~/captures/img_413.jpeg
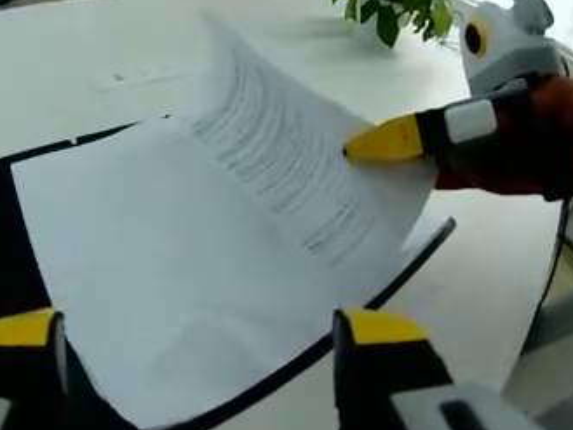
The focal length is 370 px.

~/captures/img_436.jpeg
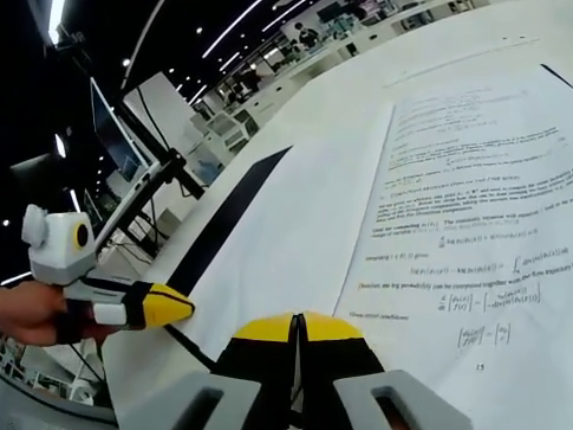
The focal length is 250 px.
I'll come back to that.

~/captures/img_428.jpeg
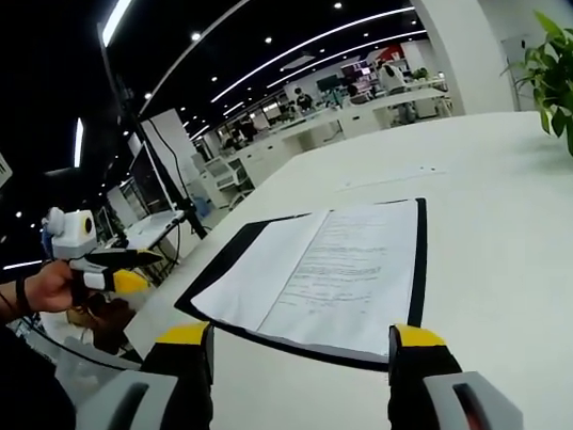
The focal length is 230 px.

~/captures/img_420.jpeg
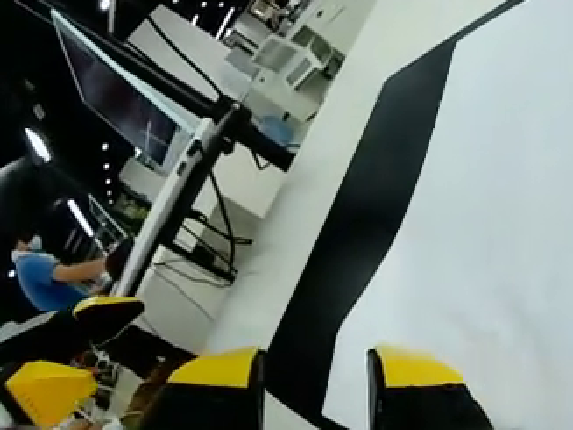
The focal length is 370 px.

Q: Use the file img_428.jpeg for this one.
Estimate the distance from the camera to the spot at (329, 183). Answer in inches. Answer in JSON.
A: {"result_in": 25.7}
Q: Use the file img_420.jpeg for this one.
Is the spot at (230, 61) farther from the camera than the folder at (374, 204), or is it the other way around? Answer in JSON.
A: {"result": "spot at (230, 61)"}
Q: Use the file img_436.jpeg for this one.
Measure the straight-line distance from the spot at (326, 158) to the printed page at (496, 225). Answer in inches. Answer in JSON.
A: {"result_in": 8.0}
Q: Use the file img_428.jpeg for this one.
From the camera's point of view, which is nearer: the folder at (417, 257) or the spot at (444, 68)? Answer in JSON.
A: {"result": "folder at (417, 257)"}
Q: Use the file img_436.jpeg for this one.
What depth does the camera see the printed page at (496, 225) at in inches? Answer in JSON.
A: {"result_in": 3.3}
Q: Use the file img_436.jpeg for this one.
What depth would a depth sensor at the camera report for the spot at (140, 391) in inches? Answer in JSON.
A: {"result_in": 6.9}
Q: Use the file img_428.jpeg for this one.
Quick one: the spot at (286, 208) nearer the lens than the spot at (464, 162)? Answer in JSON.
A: {"result": false}
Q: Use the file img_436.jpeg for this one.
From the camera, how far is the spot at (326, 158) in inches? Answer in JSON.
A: {"result_in": 10.6}
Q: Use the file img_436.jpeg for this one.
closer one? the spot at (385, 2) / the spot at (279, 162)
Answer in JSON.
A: {"result": "spot at (279, 162)"}
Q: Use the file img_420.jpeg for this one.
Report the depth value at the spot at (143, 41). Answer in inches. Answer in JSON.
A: {"result_in": 162.8}
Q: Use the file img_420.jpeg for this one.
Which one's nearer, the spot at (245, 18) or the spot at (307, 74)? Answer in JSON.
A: {"result": "spot at (307, 74)"}
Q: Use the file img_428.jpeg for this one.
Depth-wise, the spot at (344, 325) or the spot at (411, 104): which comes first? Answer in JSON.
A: {"result": "spot at (344, 325)"}
